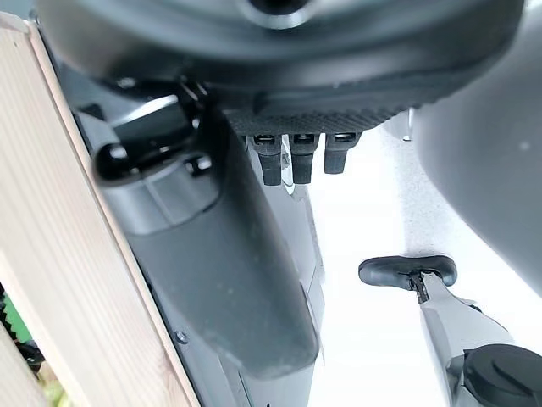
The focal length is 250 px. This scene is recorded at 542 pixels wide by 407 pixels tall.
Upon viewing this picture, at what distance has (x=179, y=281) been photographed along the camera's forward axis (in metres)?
0.08

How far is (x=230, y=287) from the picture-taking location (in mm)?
80

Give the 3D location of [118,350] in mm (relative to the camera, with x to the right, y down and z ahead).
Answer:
(-114, 106, 195)

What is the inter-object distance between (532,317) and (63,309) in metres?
0.83

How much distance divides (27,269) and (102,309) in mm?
55

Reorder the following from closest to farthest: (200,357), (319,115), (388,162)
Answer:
(319,115) → (200,357) → (388,162)

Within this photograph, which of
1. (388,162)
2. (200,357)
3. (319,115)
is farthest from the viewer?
(388,162)

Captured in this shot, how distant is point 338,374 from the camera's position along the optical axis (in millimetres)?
724

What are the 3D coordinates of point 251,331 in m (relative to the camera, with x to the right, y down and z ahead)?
(-0.006, 0.042, 0.088)

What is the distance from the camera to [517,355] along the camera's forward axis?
0.885 feet

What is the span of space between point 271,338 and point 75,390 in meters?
0.17

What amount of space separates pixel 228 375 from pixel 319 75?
0.960 feet

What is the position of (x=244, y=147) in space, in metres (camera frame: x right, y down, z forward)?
(-0.008, -0.021, 0.085)

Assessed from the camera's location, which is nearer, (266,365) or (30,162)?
(266,365)

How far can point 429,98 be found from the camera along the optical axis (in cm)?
6.3

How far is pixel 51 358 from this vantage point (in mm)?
161

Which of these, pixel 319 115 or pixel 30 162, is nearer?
pixel 319 115

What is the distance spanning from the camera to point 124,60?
0.05m

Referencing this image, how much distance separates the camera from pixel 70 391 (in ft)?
0.55

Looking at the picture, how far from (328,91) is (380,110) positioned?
0.02m

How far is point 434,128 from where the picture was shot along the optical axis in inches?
6.20

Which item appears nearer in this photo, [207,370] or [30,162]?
[30,162]

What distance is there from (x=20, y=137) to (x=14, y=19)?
0.07 meters
